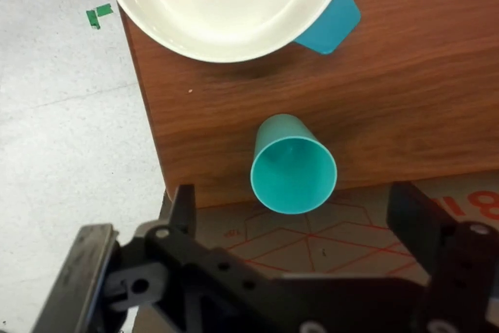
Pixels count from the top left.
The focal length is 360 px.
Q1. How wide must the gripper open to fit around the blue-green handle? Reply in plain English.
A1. In reality, the blue-green handle is 1.8 centimeters wide.

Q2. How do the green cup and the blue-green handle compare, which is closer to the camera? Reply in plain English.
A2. Between the green cup and the blue-green handle, the one that comes first in depth is the blue-green handle.

